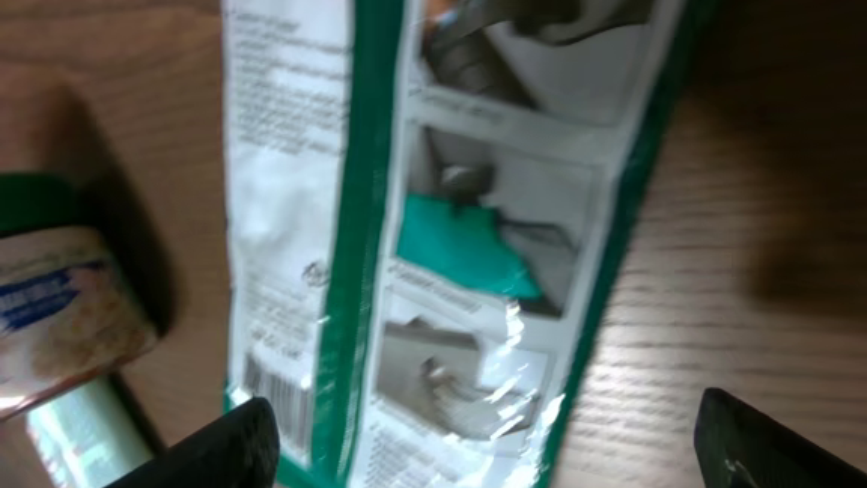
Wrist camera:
- Which of the packet at pixel column 446, row 116 or the jar at pixel column 76, row 326 leaves more empty space between itself and the bottom of the image?
- The packet.
- Which direction, right or left as seen in the image, should the jar at pixel column 76, row 326 be nudged to get it farther from the packet at pixel column 446, row 116?
- Left.
- Towing the packet at pixel column 446, row 116 and the jar at pixel column 76, row 326 away from the lens together, is the packet at pixel column 446, row 116 the trailing one?
- Yes.
- Is the packet at pixel column 446, row 116's pixel column index in the image lower than the barcode at pixel column 289, row 398's?
- No.
- For the barcode at pixel column 289, row 398 to stay on its side of the gripper but get farther away, must it move left or right in the camera's view?
- Left.
- A helper must lay a rope straight from the camera to one object. Which requires the shortest rope, the jar at pixel column 76, row 326 or the packet at pixel column 446, row 116?
- The packet.
